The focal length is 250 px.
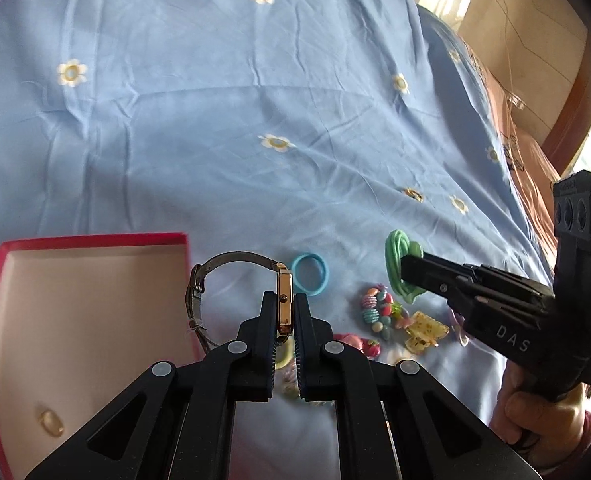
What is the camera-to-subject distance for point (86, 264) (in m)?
0.157

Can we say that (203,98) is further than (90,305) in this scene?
Yes

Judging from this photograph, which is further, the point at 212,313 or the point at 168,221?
the point at 168,221

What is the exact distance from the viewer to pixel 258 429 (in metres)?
0.133

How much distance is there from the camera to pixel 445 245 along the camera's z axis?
0.283 m

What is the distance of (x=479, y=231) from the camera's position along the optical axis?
1.097 ft

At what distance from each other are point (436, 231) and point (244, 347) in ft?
0.999

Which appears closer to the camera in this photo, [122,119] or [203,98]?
[122,119]

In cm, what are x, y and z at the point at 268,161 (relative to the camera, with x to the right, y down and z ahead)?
(-3.2, -9.5, 28.6)

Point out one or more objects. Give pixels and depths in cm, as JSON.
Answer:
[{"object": "wristwatch", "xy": [284, 301], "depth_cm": 11.2}, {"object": "yellow hair clip", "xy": [424, 329], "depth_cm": 19.3}]

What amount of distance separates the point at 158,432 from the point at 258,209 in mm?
212

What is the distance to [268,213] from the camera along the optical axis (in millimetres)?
239

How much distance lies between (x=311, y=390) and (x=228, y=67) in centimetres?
39.9

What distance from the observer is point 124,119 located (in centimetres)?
24.7

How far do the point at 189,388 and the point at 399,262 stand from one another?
14.3 cm

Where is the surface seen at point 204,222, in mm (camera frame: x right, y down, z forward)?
(-86, -17, 222)

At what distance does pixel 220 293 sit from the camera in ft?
0.634

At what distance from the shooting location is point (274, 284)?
210mm
